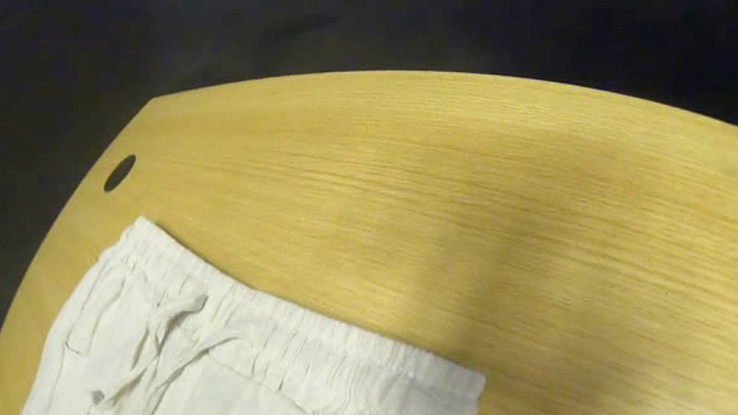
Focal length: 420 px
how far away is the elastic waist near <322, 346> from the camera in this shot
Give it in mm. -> I'd say 163 mm.
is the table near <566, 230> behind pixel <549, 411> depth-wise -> Yes
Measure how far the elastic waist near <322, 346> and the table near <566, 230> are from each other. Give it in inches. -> They're about 4.7 in apart.
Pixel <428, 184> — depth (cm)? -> About 21.0 cm from the camera.
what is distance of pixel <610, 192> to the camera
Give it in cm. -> Its depth is about 16.8 cm.
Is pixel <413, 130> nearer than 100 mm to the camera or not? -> No
